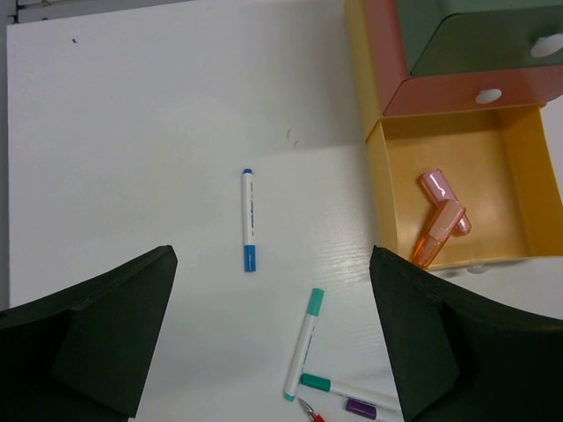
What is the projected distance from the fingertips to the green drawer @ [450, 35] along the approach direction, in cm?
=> 16 cm.
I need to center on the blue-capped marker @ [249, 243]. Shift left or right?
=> Left.
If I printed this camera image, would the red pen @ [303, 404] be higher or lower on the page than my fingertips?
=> Lower.
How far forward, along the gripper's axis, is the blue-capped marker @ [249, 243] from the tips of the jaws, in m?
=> 0.15 m.
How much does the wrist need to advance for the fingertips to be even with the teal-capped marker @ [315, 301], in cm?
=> 9 cm.
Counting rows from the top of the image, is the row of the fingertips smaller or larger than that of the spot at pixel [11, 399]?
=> Smaller.
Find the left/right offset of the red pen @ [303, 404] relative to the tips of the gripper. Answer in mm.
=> Right by 27 mm.
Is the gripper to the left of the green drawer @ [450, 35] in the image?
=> Yep.
